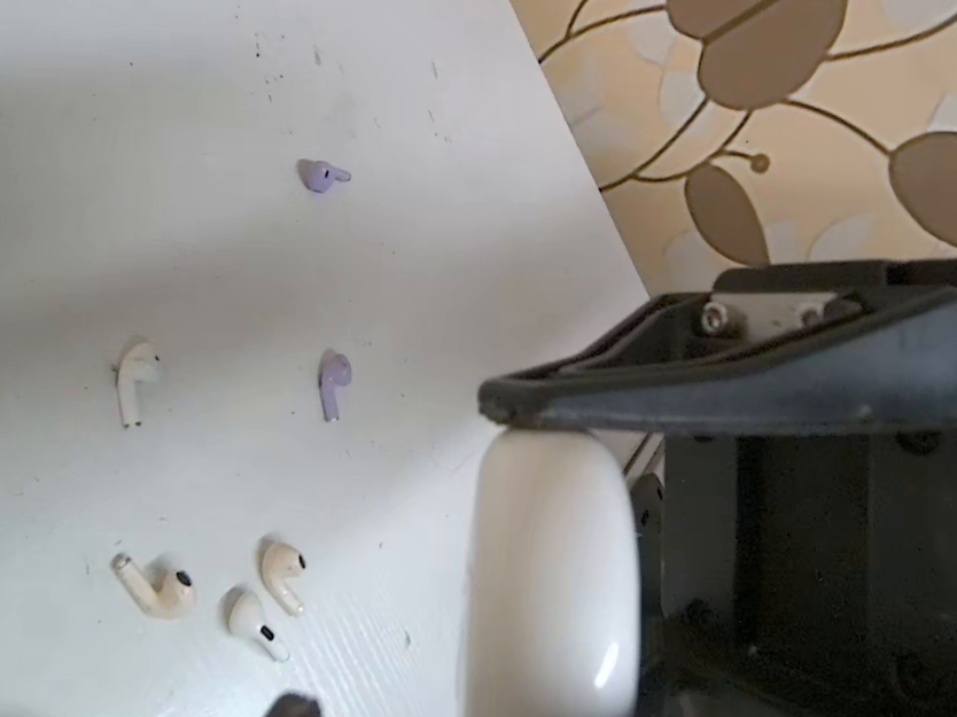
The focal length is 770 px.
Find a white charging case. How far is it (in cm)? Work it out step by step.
Pixel: (544, 568)
Endpoints: (462, 637), (640, 643)
Span in pixels = sqrt((640 - 462)^2 + (643 - 637)^2) = 178 px
Real span: about 2.3 cm
Depth = focal length * real span / span in pixels = 770 * 2.3 / 178 = 9.9 cm
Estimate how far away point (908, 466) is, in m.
0.136
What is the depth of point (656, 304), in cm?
15.1
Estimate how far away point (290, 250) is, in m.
0.400
